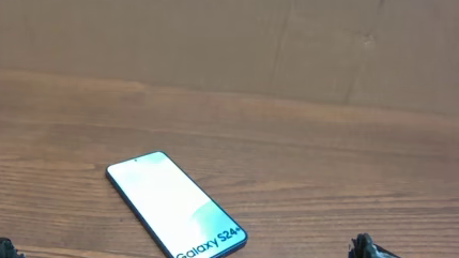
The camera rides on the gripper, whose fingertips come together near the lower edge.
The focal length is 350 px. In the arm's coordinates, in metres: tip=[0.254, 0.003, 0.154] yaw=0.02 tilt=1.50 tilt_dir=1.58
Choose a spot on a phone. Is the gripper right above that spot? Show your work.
Phone: pixel (198, 234)
Where the gripper would land: below the image
Gap right in the image ≈ 0.029 m
Gap up in the image ≈ 0.159 m
Image right, in the arm's axes = (cos(yaw), sin(yaw)) = (cos(0.02), sin(0.02)) = (1.000, 0.020)
Image up, in the arm's axes = (-sin(yaw), cos(yaw)) = (-0.020, 1.000)
Move = gap right × image right + gap up × image up = 0.029 × (1.000, 0.020) + 0.159 × (-0.020, 1.000) = (0.026, 0.160) m
Target = tip + move = (0.254, 0.003) + (0.026, 0.160) = (0.280, 0.163) m
Distance to move = √(0.026² + 0.160²) = 0.162 m
Lined up (within 0.02 m)? 0.162 ≥ 0.02, so no
